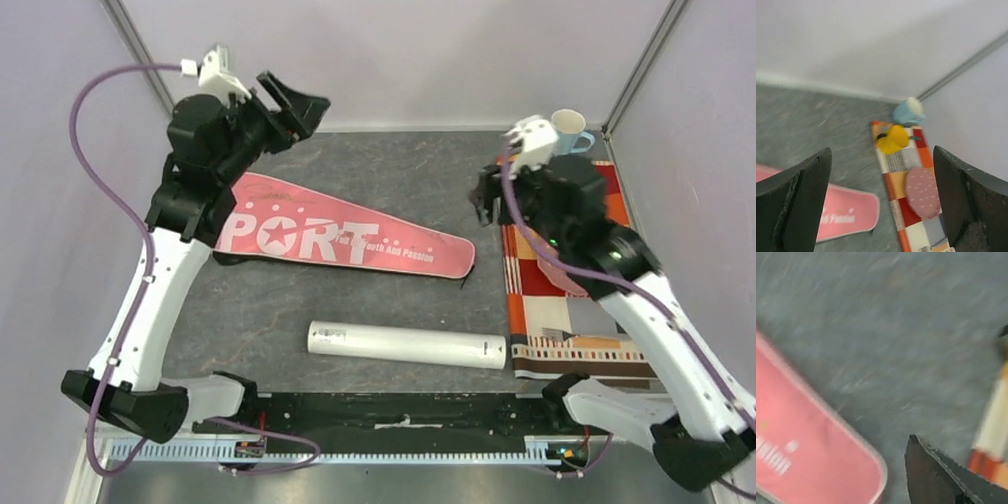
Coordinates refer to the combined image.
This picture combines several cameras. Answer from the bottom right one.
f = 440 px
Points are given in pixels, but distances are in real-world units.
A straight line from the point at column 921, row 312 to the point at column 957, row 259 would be 3.9 in long.
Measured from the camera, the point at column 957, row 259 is 23.8 in away.
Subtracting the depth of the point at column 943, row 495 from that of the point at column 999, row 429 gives 15.9 in.
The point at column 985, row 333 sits 22.1 in from the camera.
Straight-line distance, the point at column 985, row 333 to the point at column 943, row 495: 18.8 in.
